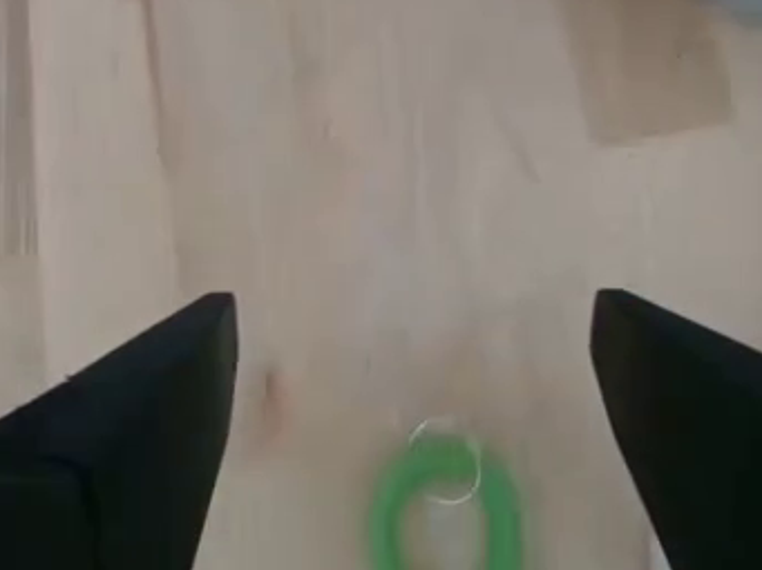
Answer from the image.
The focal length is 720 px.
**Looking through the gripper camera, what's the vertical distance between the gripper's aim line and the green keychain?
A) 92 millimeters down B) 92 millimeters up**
A

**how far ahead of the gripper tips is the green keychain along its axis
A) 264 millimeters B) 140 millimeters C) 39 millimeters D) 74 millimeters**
D

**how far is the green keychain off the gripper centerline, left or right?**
20 millimeters to the right

